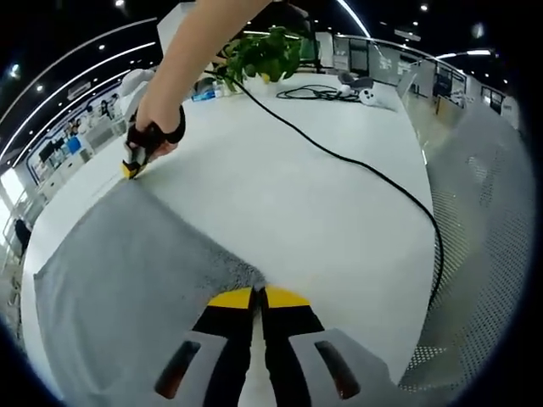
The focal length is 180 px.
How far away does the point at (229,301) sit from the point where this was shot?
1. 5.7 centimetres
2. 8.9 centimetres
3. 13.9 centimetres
2. 8.9 centimetres

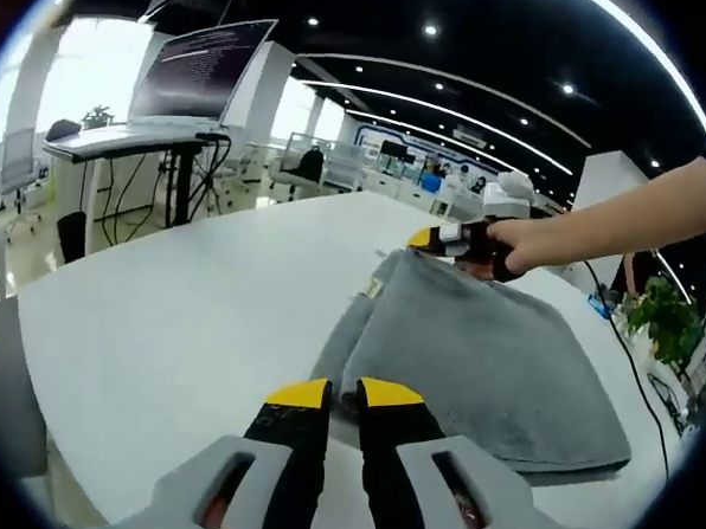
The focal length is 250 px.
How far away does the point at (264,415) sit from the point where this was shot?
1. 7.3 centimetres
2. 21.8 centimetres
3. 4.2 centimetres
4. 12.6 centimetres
1. 7.3 centimetres

